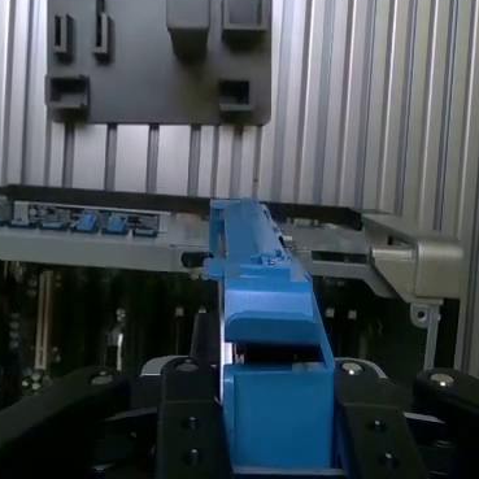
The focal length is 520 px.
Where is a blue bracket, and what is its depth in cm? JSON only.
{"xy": [279, 401], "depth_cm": 10.2}
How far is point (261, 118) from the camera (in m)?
0.477
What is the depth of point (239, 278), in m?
0.125
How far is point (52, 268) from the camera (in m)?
0.463
